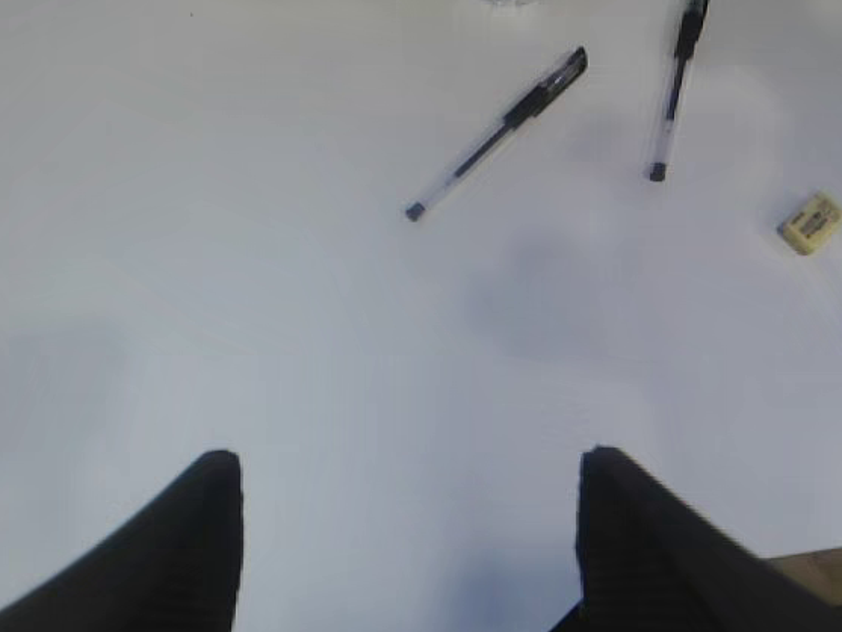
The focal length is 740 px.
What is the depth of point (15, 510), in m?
0.371
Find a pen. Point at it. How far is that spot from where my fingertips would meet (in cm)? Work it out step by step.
Where the fingertips would meet: pixel (410, 502), depth: about 12.0 cm
Pen: pixel (563, 77), depth: about 44.2 cm
Ahead = object depth - fingertip depth = 44.2 - 12.0 = 32.2 cm
Right of the fingertips: about 9.6 cm
Down from the fingertips: about -16.7 cm
Total distance = sqrt(ahead^2 + right^2 + down^2) = sqrt(32.2^2 + 9.6^2 + (-16.7)^2) = 37.5 cm
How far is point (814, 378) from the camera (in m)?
0.416
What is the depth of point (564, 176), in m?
0.434
